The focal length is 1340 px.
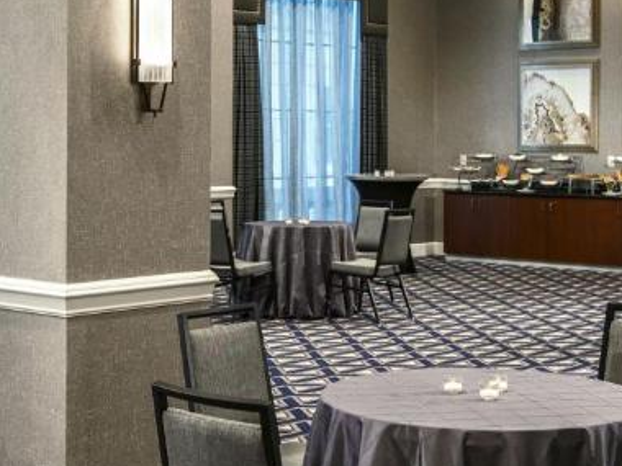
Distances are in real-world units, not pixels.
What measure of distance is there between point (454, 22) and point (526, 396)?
12.8 meters

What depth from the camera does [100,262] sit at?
4816mm

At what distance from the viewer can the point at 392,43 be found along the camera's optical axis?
1562 centimetres

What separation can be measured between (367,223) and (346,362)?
10.7 ft

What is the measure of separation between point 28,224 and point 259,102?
8.99 meters

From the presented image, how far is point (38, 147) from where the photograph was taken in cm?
477

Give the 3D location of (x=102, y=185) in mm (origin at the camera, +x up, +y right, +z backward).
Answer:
(171, -752, -4797)

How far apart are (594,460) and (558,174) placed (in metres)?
12.2

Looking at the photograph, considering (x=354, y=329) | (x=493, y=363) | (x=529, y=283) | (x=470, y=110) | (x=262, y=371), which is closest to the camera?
(x=262, y=371)

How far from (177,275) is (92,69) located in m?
0.88

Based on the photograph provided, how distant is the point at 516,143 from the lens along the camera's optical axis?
15712 mm

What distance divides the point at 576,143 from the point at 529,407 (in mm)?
12030

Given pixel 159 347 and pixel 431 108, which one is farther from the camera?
pixel 431 108

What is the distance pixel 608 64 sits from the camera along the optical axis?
15042 mm

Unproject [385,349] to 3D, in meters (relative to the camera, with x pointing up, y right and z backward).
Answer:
(-0.78, 0.50, -9.13)

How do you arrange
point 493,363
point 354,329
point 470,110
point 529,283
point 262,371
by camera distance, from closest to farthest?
point 262,371 < point 493,363 < point 354,329 < point 529,283 < point 470,110

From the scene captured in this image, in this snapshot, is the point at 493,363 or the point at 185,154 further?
the point at 493,363

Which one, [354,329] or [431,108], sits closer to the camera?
[354,329]

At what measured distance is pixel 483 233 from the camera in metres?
15.4

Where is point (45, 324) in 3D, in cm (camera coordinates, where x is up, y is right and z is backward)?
(-33, -95, -477)

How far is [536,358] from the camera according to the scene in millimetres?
8702

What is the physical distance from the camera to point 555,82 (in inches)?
606

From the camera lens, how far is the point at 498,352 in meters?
8.98
